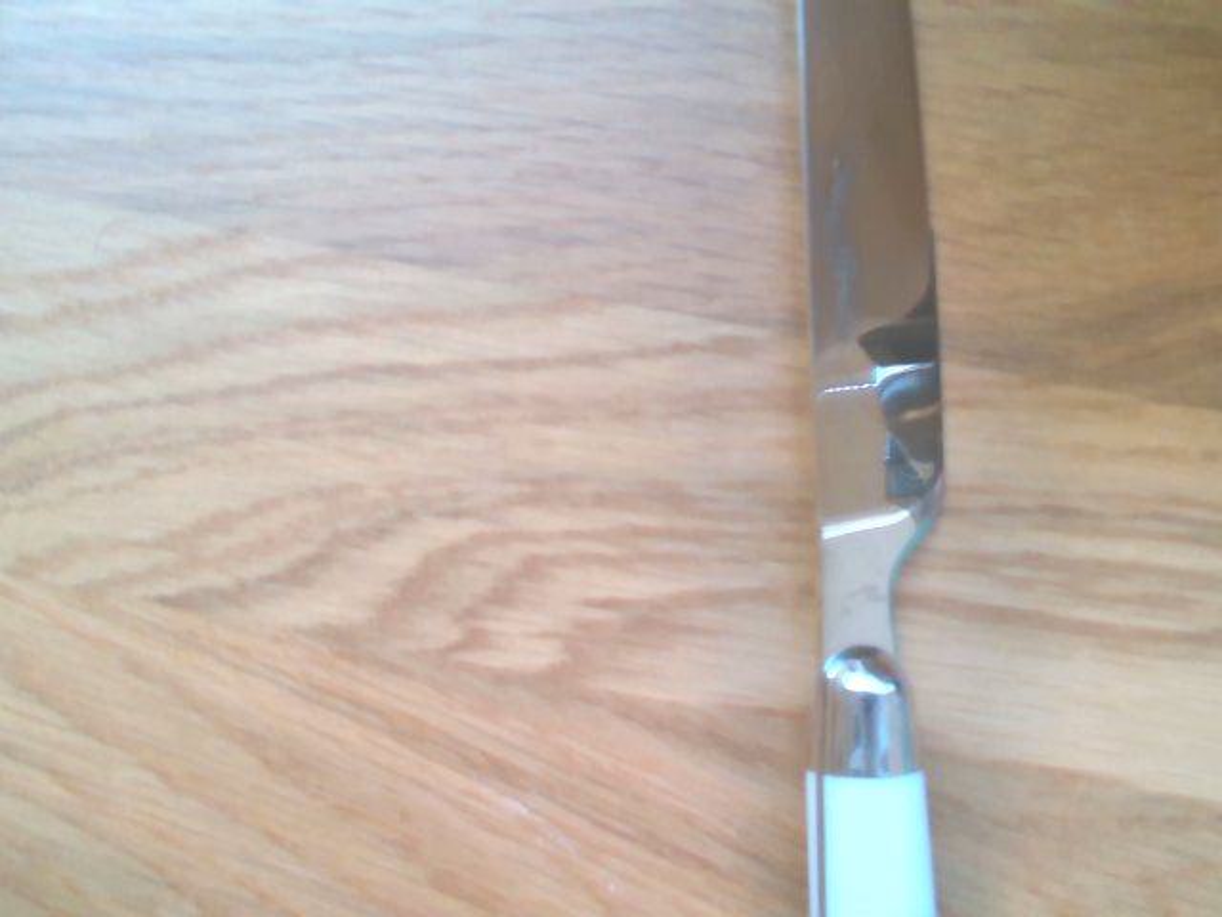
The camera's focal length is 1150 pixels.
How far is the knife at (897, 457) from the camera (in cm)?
14.8
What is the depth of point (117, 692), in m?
0.16
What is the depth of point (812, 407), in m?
0.16
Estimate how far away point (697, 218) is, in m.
0.16
